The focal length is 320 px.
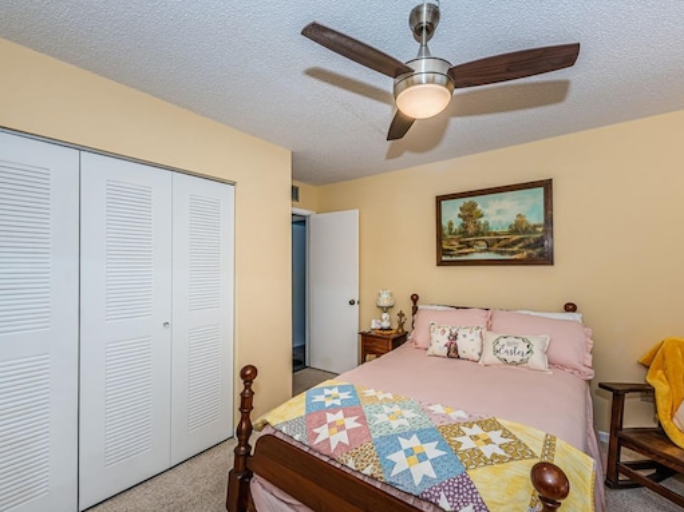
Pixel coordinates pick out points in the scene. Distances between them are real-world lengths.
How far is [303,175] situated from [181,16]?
2375 mm

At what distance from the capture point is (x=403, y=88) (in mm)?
1308

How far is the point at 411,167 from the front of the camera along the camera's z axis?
3451mm

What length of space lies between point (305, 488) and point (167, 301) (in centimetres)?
157

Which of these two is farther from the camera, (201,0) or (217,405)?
(217,405)

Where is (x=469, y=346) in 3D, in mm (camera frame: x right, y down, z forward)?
(993, 703, 2341)

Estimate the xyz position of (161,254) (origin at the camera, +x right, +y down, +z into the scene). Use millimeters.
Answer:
(-1179, -3, 2267)

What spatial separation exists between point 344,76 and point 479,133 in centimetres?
128

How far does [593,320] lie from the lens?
2339 mm

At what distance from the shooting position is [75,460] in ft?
6.27

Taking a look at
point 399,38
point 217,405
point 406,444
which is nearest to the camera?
point 406,444

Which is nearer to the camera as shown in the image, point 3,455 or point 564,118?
point 3,455

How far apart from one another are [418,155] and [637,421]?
283 cm

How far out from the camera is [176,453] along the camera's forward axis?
230 centimetres

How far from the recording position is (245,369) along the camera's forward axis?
1663 millimetres

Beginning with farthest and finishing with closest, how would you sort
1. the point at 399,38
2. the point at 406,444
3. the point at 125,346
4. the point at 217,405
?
the point at 217,405 > the point at 125,346 > the point at 399,38 > the point at 406,444

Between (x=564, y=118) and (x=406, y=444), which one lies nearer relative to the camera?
(x=406, y=444)

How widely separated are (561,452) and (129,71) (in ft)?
9.29

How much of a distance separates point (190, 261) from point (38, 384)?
1002mm

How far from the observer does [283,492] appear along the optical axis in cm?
140

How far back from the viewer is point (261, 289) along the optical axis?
2.84 meters

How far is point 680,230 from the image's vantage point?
200 cm

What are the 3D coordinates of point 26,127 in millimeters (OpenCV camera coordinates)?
(-1564, -640, 1802)
